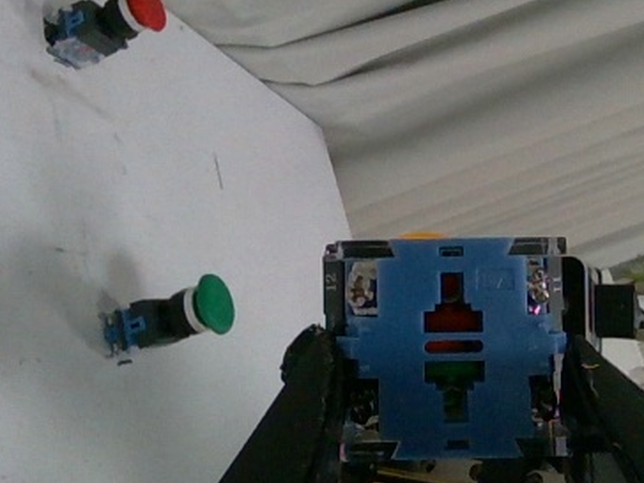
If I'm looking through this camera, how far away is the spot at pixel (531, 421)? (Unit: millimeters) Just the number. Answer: 92
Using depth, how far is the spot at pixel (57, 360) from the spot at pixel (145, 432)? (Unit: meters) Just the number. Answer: 0.081
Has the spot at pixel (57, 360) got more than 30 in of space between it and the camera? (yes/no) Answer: no
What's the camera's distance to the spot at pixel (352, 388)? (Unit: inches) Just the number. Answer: 3.8
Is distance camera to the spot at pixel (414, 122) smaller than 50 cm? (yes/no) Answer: no
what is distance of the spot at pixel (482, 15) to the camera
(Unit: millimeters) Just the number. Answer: 743
